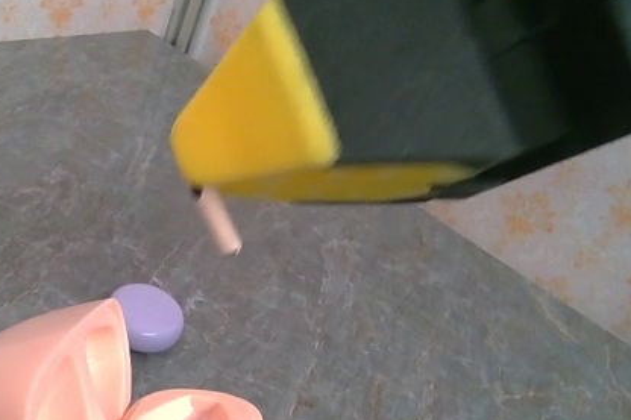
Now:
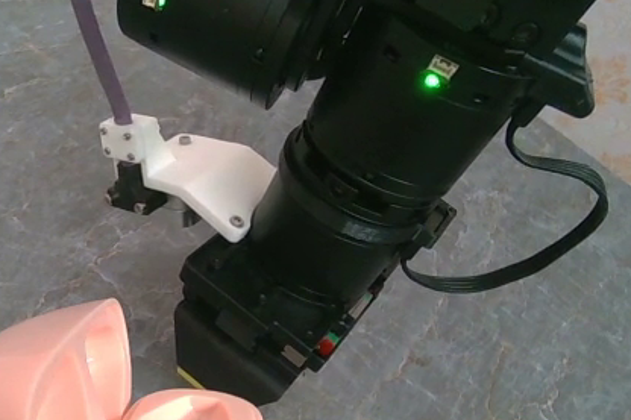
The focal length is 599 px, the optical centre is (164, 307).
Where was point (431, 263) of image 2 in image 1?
[302, 309]
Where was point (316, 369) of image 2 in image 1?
hidden
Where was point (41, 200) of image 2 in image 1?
out of view
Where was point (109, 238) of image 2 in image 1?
out of view
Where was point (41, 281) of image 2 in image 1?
out of view
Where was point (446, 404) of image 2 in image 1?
out of view
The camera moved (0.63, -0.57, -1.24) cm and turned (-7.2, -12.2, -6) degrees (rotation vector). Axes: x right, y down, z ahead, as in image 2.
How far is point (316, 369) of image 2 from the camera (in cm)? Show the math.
In image 1: hidden, so can't triangulate
Depth ≈ 23.8 cm
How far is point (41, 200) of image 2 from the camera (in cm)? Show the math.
In image 1: out of view, so can't triangulate
Depth ≈ 37.7 cm
